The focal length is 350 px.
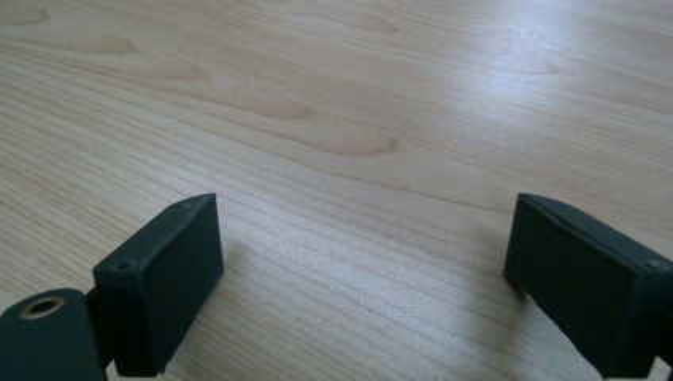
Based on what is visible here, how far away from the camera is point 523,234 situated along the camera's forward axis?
0.270 feet

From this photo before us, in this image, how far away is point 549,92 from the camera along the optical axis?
0.133 metres

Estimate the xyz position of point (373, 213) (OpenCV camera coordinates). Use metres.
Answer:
(0.012, 0.007, 0.110)

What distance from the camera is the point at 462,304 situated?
0.320 ft

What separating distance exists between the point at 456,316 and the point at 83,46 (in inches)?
7.01

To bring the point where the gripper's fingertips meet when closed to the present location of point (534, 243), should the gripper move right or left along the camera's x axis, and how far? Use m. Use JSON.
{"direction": "right", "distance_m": 0.037}

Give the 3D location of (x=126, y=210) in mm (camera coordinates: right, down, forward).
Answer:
(-68, 7, 111)

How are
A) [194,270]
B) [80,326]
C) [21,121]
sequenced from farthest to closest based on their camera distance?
[21,121]
[194,270]
[80,326]

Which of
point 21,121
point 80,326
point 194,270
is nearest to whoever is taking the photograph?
point 80,326

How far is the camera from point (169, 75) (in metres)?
0.138

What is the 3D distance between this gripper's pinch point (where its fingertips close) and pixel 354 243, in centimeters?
1.2

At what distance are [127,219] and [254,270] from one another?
4.5cm

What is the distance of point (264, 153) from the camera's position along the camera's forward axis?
0.121 meters

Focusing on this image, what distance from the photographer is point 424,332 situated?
0.308ft

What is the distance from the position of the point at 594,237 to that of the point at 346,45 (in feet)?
0.379

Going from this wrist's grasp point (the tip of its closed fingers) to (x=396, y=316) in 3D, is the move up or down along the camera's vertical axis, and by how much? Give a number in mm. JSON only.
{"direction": "down", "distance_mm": 29}

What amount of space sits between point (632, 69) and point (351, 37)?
115 millimetres

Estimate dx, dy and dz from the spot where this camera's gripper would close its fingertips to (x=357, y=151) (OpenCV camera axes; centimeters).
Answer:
(-0.1, -2.0, 0.9)

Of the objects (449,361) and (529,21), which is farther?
(529,21)

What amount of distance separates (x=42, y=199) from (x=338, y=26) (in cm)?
13.0

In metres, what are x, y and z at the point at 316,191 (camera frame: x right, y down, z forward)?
(-0.006, 0.000, 0.114)

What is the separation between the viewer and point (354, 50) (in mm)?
145

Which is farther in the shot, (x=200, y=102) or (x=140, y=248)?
(x=200, y=102)

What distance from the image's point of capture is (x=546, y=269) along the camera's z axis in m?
0.076

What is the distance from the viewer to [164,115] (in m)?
0.129

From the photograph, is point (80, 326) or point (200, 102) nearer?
point (80, 326)

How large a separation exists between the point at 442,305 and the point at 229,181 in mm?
77
